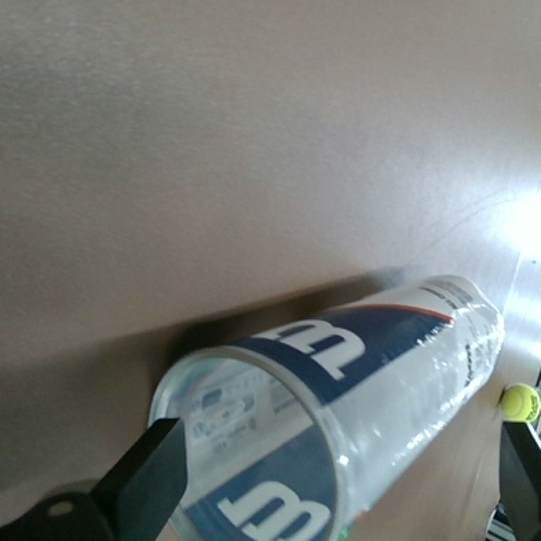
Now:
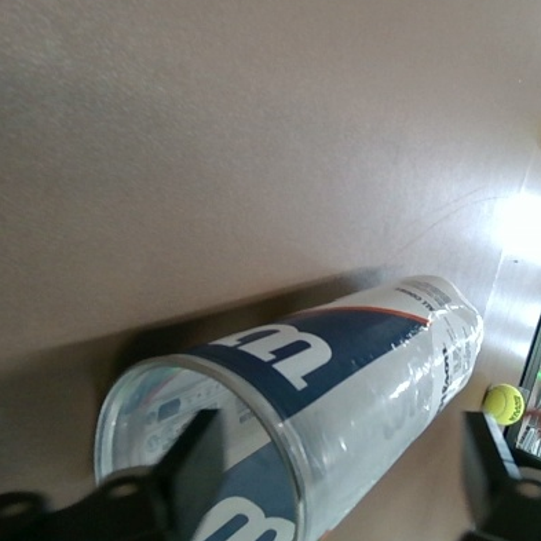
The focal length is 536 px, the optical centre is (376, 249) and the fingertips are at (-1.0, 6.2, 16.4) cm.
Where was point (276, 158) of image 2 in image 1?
[311, 165]
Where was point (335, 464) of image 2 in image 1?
[370, 450]
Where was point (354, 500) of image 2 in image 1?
[385, 485]
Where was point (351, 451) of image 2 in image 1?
[384, 438]
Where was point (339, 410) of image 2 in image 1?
[372, 400]
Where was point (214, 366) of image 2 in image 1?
[259, 357]
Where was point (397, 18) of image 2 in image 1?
[424, 29]
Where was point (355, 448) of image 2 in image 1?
[387, 435]
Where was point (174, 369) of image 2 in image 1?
[221, 360]
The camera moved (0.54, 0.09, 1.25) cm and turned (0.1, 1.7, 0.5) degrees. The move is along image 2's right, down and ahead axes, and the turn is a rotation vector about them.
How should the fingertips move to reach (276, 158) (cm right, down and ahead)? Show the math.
Match in image 1: (311, 165)
Lens distortion: small
With the camera's turn undone = (311, 165) rotated by (-0.1, -1.7, -0.5) degrees = (294, 166)
Shift in x = 294 - 276 = 18 px
Pixels from centre = 294 - 376 = -82 px
Depth = (focal length * move right - pixels from centre * move ahead) / shift = (536 * 0.54 - (-82) * 1.25) / 18 = (289.44 - (-102.5)) / 18 = 391.94 / 18 = 21.8 cm
Right of the camera = (x - centre x) * depth / focal length = (276 - 376) * 21.8 / 536 = -4.1 cm
Down from the camera = (y - centre y) * depth / focal length = (158 - 249) * 21.8 / 536 = -3.7 cm
From the fingertips = (right, down, depth) - fingertips = (-4.1, -3.7, 21.8) - (-1.0, 6.2, 16.4) = (-3.1, -9.9, 5.4) cm
Between the fingers? no
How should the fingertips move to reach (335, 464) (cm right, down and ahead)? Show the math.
Match in image 1: (370, 450)
Lens distortion: small
With the camera's turn undone = (370, 450) rotated by (-0.1, -1.7, -0.5) degrees = (356, 451)
Shift in x = 356 - 335 = 21 px
Pixels from centre = 356 - 376 = -20 px
Depth = (focal length * move right - pixels from centre * move ahead) / shift = (536 * 0.54 - (-20) * 1.25) / 21 = (289.44 - (-25)) / 21 = 314.44 / 21 = 15.0 cm
Right of the camera = (x - centre x) * depth / focal length = (335 - 376) * 15.0 / 536 = -1.1 cm
Down from the camera = (y - centre y) * depth / focal length = (464 - 249) * 15.0 / 536 = 6.0 cm
From the fingertips = (right, down, depth) - fingertips = (-1.1, 6.0, 15.0) - (-1.0, 6.2, 16.4) = (-0.1, -0.2, -1.4) cm
Between the fingers? yes
